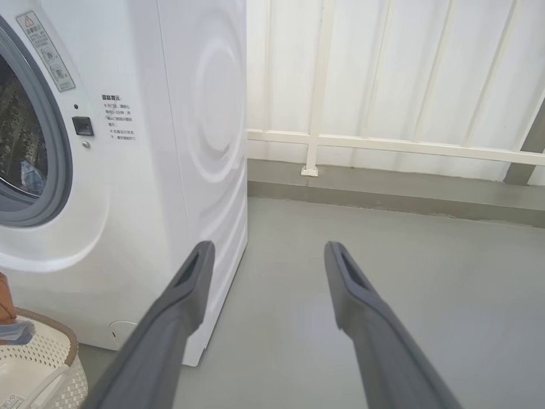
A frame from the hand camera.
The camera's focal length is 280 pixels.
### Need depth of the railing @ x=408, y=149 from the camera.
104.0 centimeters.

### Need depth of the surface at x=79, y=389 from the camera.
39.9 centimeters.

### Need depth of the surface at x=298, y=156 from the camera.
121.9 centimeters.

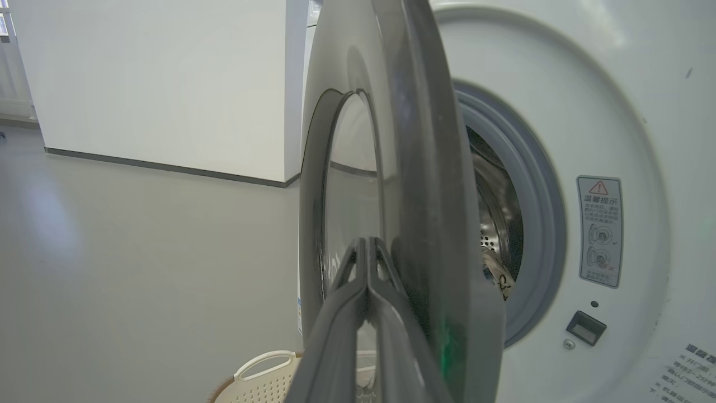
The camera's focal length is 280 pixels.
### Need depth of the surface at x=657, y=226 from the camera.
14.4 centimeters.

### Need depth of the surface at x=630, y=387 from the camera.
16.1 centimeters.

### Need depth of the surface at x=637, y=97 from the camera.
14.2 centimeters.

